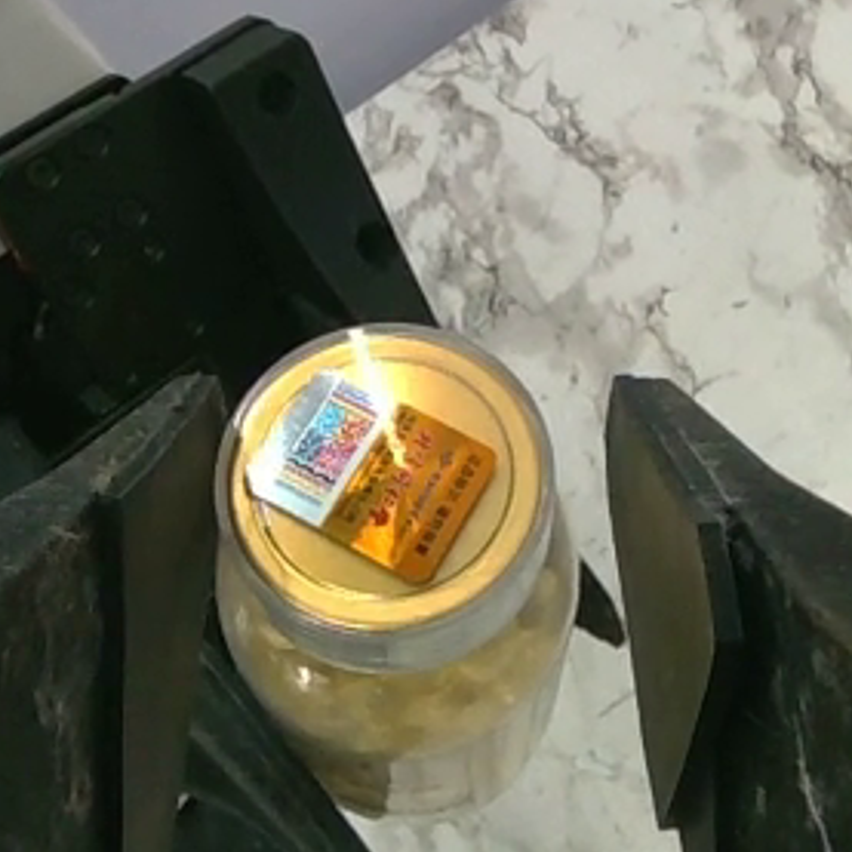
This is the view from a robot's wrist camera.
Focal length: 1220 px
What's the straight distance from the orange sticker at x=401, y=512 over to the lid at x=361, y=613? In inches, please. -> Approx. 0.5 in.
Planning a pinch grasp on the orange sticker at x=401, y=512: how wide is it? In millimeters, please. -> Approx. 13 mm.
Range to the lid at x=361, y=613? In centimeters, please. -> Approx. 13.2 cm.
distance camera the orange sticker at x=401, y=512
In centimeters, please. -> Approx. 13.7 cm.
